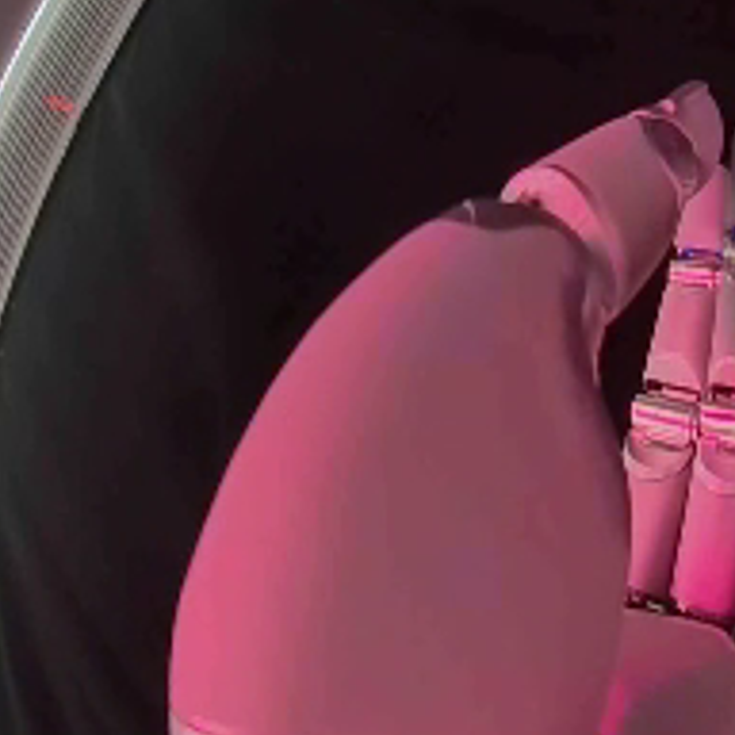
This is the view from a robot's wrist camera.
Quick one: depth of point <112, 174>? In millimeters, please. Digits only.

1083

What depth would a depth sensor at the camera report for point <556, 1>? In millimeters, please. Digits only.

580

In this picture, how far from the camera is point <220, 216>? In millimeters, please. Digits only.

851

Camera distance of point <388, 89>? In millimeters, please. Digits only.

703

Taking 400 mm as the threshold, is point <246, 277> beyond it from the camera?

yep

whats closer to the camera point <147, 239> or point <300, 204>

point <300, 204>

